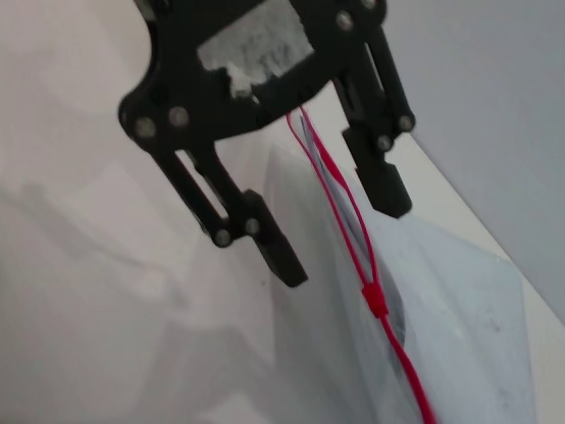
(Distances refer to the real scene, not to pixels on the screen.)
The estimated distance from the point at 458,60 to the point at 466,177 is 8.7 centimeters.
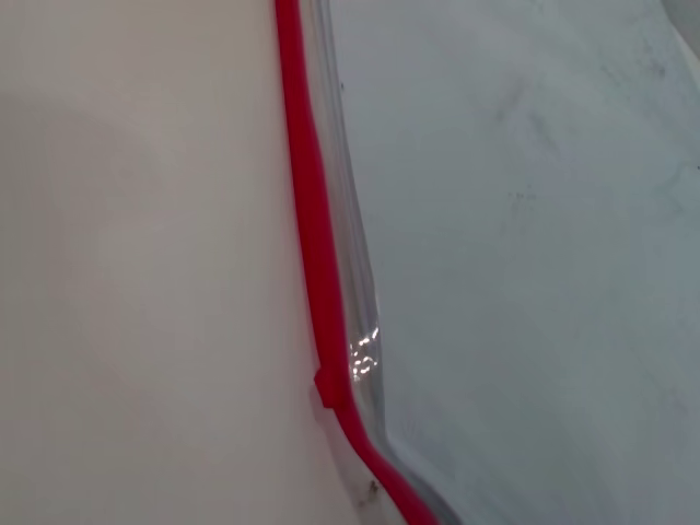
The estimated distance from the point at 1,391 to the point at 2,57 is 8.6 centimeters.
